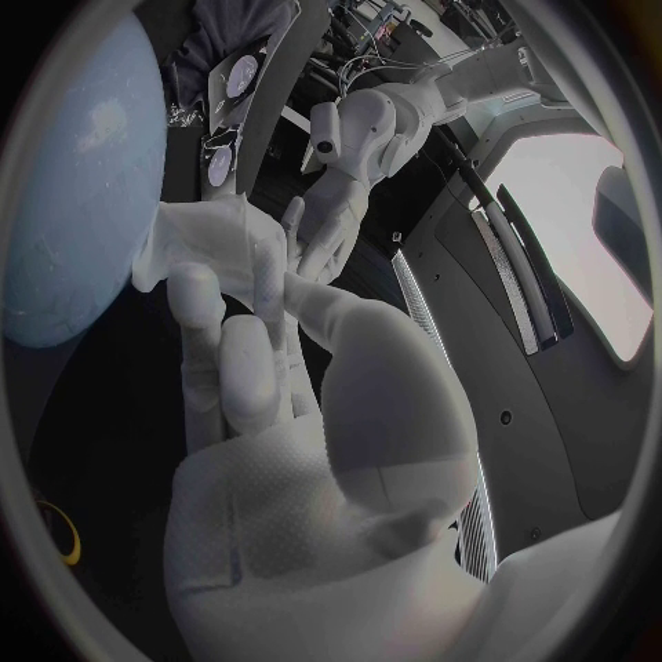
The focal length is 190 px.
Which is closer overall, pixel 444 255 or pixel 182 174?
pixel 182 174

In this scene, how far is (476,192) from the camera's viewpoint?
1.321 ft

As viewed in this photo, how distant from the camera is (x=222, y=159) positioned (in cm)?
31.6

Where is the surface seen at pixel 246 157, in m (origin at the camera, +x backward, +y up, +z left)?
(-0.427, 0.408, 0.235)

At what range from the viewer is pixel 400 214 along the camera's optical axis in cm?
237.6

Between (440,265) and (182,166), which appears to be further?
(440,265)

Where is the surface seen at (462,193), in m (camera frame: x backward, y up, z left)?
(-1.790, 1.439, -1.795)

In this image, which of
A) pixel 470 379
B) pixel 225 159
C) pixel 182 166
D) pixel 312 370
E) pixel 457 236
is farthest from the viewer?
pixel 457 236

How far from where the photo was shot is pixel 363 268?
5.648 feet

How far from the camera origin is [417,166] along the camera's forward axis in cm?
205.1

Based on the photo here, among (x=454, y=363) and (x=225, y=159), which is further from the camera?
(x=454, y=363)

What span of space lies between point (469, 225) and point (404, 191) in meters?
1.039

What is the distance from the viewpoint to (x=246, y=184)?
20.68 inches

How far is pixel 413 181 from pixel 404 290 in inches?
53.58

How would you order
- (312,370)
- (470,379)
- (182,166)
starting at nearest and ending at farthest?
(182,166)
(312,370)
(470,379)

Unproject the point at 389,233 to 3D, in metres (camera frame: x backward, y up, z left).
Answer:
(-2.492, 1.139, -0.936)

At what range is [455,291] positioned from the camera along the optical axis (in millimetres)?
1507

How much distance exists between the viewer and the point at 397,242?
2.526m

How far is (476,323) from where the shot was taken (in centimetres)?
122.4

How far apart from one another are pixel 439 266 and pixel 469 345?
881 millimetres

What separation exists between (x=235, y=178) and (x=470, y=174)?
71.6cm

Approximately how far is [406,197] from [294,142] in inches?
65.64

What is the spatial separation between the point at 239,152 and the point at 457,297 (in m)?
1.828
